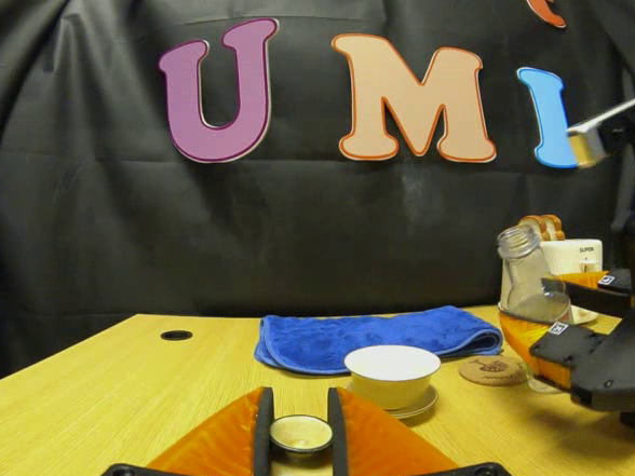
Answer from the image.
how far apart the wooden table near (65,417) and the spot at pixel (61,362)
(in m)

about 0.165 metres

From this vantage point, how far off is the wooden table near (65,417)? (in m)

about 0.209 metres

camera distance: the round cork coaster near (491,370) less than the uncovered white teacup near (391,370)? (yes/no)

no

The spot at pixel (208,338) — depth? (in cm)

about 51.9 centimetres

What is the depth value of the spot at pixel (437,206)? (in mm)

about 651 millimetres

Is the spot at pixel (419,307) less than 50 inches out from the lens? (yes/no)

yes

